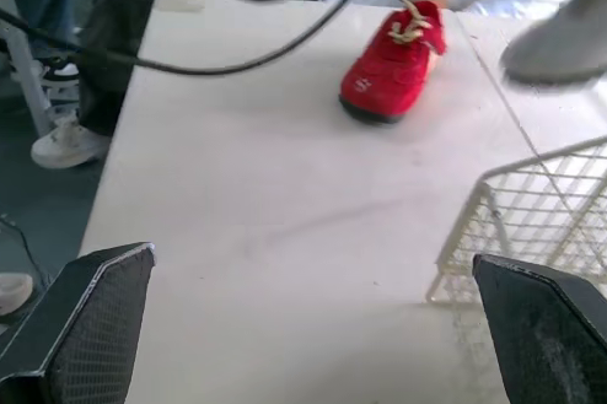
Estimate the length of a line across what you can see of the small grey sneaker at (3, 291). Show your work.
Real size ≈ 8.6 cm
Opposite edges: (3, 274), (3, 314)
Apparent size = 314 - 274 = 40 px
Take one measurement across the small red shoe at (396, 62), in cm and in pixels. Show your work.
Real size ≈ 6.3 cm
Opposite edges: (370, 43), (424, 82)
Apparent size = √((424 - 370)² + (82 - 43)²) = 67 px
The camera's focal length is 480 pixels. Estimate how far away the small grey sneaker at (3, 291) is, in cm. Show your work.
Depth = focal length × real size / apparent size = 480 × 8.6 / 40 = 103.2 cm
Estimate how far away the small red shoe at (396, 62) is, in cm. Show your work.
Depth = focal length × real size / apparent size = 480 × 6.3 / 67 = 45.1 cm
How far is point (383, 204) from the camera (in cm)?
37.3
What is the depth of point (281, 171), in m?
0.391
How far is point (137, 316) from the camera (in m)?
0.091
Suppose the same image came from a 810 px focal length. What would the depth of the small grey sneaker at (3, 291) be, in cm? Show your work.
Depth = focal length × real size / apparent size = 810 × 8.6 / 40 = 174.2 cm
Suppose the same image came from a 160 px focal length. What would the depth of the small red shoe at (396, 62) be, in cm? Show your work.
Depth = focal length × real size / apparent size = 160 × 6.3 / 67 = 15.0 cm
